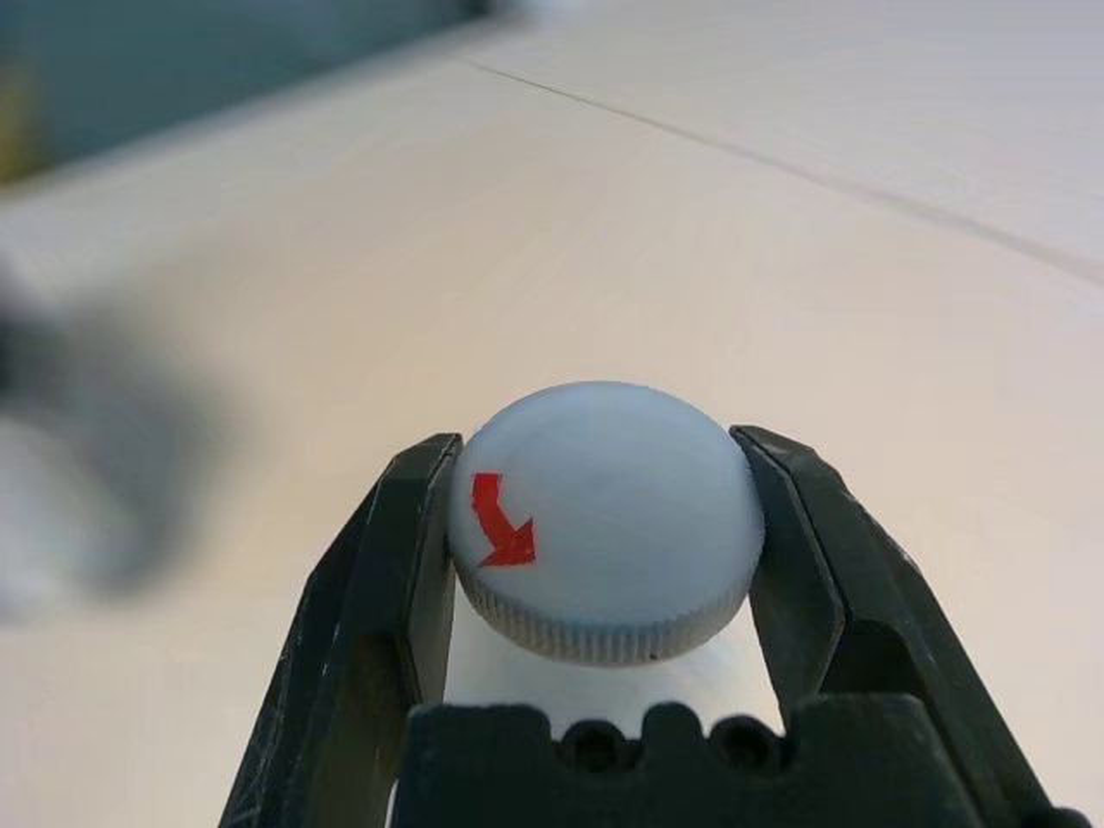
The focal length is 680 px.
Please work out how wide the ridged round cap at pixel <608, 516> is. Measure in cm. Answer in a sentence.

Edge to edge, the ridged round cap at pixel <608, 516> spans 4.9 cm.

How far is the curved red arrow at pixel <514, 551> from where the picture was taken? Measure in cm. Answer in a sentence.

The camera sees the curved red arrow at pixel <514, 551> at a depth of 9.9 cm.

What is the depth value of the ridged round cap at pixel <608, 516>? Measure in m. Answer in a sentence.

The range from the camera to the ridged round cap at pixel <608, 516> is 0.101 m.

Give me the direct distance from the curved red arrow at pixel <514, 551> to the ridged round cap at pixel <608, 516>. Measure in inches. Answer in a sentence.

A string stretched from the curved red arrow at pixel <514, 551> to the ridged round cap at pixel <608, 516> would measure 0.6 in.

